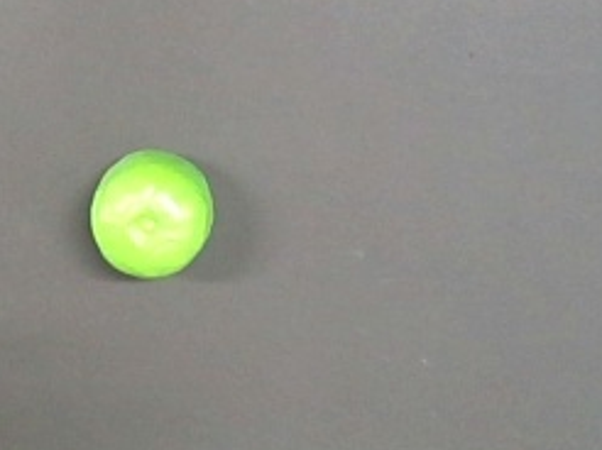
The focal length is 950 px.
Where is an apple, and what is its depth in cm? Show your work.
Location: (155, 213)
Endpoints: (151, 150), (151, 280)
Span in pixels = 280 − 150 = 130 px
True span ≈ 8.0 cm
Depth = focal length × true span ÷ span in pixels = 950 × 8.0 ÷ 130 = 58.5 cm
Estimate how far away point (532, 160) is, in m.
0.617
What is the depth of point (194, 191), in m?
0.578
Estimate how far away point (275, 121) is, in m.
0.619
